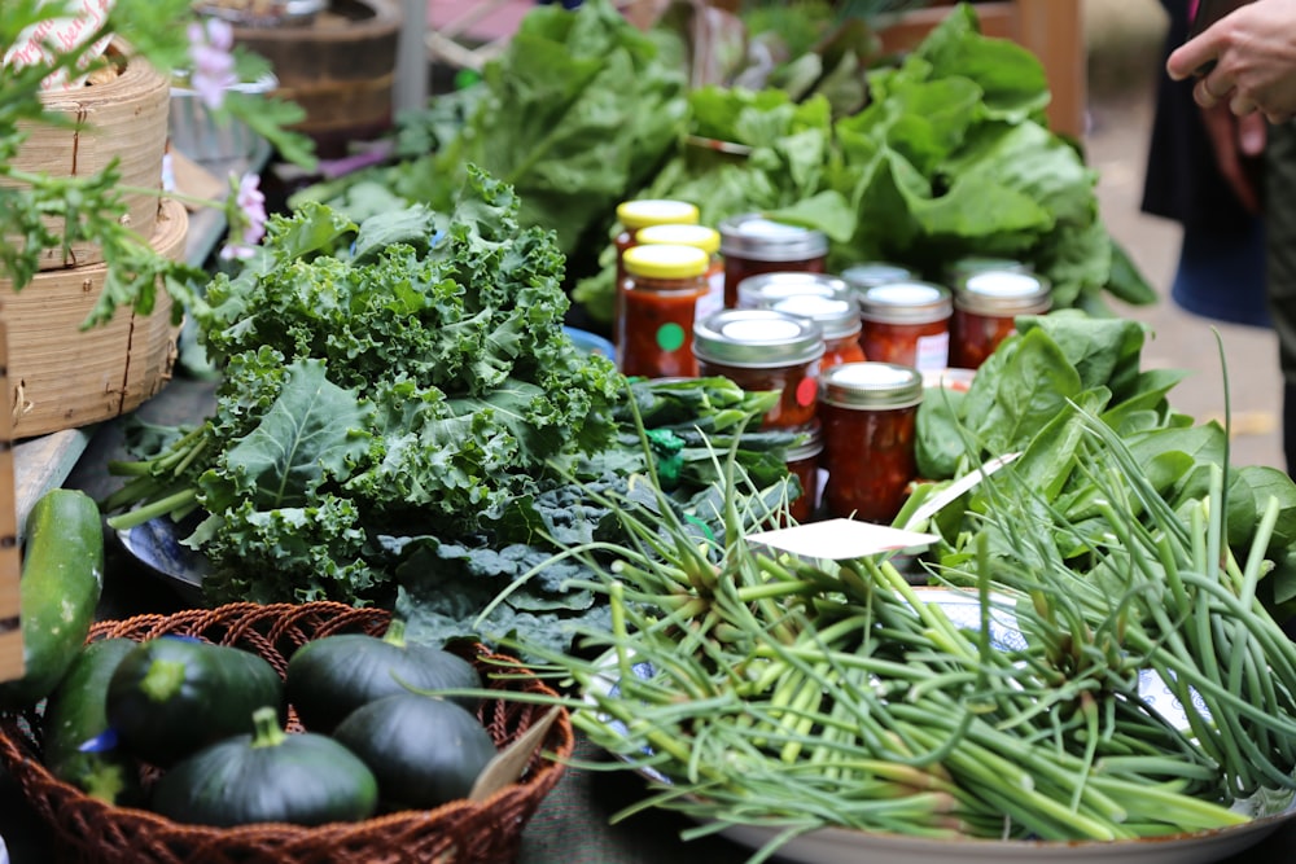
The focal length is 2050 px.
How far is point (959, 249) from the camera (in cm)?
184.0
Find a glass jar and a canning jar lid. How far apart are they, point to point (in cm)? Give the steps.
Glass jar: pixel (868, 438), depth ≈ 144.5 cm
Canning jar lid: pixel (757, 338), depth ≈ 142.5 cm
Offset across the image ≈ 10.6 cm
Depth offset = 144.5 - 142.5 = 2.0 cm
Straight-line distance = sqrt(offset across the image^2 + depth offset^2) = sqrt(10.6^2 + 2.0^2) = 10.8 cm
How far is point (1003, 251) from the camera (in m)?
1.846
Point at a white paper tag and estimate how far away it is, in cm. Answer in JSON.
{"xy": [840, 539], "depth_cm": 111.8}
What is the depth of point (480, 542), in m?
1.240
